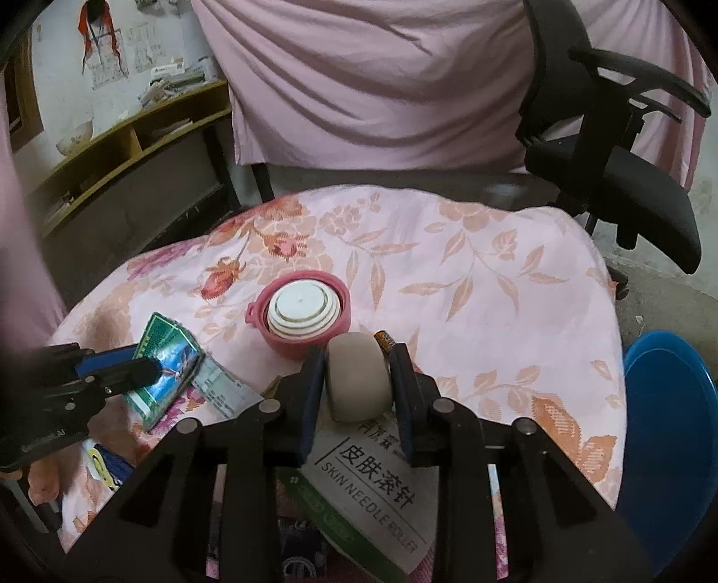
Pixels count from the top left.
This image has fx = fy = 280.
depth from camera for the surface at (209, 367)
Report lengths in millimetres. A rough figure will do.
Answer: 143
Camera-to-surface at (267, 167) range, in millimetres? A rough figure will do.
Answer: 1171
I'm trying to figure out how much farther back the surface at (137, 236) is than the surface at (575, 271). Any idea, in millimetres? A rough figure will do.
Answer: 802
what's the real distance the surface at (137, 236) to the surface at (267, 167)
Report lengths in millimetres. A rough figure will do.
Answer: 704
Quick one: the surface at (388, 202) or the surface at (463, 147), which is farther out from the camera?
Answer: surface at (463, 147)
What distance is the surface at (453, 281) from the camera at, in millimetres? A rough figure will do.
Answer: 166
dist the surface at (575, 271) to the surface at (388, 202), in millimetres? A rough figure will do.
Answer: 157
